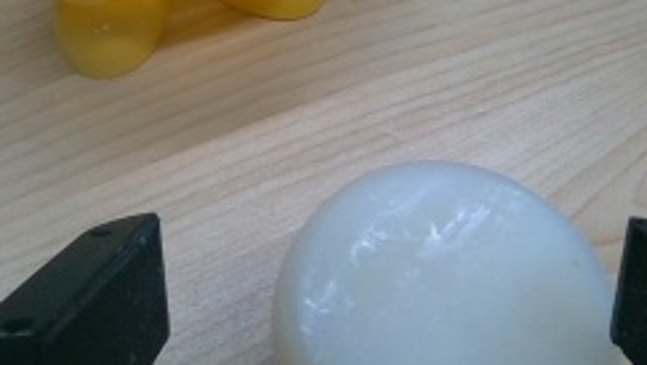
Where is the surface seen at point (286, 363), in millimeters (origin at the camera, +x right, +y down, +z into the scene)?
(-7, 33, 104)

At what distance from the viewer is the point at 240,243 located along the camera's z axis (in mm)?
148

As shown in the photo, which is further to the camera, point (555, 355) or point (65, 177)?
point (65, 177)

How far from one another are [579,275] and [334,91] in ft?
0.310

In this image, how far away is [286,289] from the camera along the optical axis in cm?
10.9

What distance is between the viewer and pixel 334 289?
0.106 metres

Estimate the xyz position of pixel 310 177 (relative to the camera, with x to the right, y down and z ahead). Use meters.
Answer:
(-0.004, -0.001, 0.161)

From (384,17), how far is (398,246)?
0.113 m

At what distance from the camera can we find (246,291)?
0.141m

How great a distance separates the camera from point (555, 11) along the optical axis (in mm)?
206

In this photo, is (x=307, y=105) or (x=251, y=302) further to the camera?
(x=307, y=105)

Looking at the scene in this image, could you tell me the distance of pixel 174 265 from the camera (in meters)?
0.144

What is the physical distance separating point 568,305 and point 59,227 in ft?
0.399

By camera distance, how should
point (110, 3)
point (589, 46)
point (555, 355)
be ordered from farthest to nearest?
point (589, 46) → point (110, 3) → point (555, 355)

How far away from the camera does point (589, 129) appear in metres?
0.175

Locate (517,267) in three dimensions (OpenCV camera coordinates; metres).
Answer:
(0.037, 0.016, 0.110)

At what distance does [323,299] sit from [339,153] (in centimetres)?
6.8

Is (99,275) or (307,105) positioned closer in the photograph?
(99,275)

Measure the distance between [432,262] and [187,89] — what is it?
10.1 centimetres

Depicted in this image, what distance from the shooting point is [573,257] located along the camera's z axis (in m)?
0.113

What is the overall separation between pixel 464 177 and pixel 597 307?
3.6 centimetres

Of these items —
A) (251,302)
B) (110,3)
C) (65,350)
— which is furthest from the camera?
(110,3)

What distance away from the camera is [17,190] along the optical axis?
0.506ft
